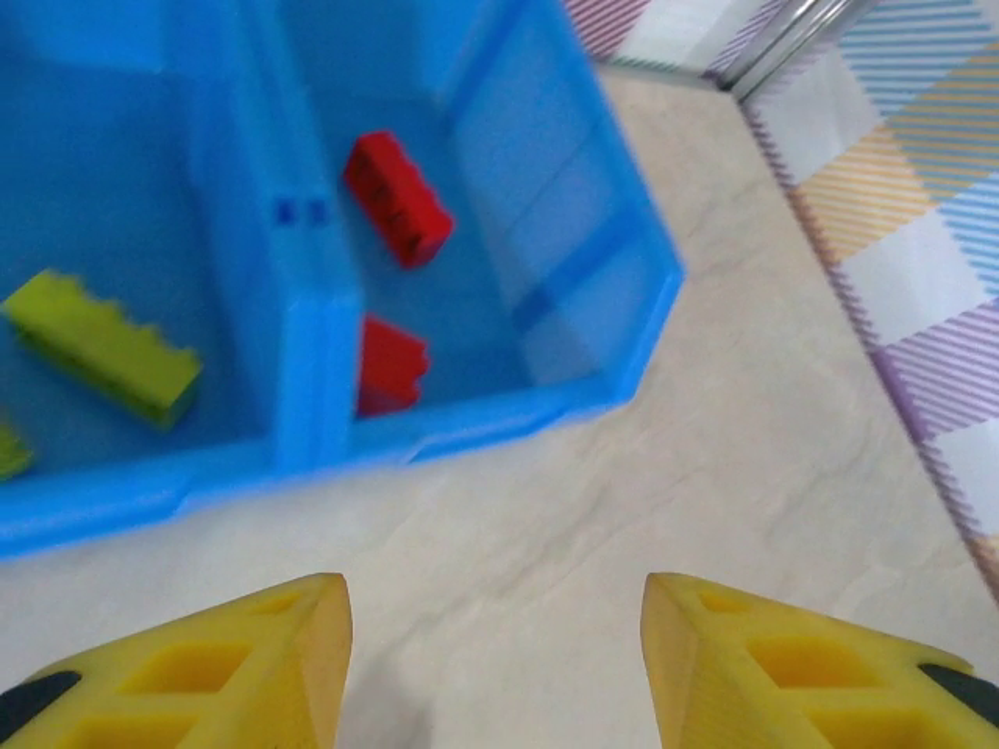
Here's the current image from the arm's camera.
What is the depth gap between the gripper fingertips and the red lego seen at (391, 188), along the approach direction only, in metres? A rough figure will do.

0.25

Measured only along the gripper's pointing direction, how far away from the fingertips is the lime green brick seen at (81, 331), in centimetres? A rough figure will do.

13

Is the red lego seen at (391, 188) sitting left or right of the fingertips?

left

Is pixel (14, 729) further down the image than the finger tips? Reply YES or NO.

YES.

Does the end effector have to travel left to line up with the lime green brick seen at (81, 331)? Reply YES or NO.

YES.

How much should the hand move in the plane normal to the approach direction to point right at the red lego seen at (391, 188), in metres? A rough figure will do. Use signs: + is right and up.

-0.05, 0.02

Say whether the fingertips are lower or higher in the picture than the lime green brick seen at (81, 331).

Lower.

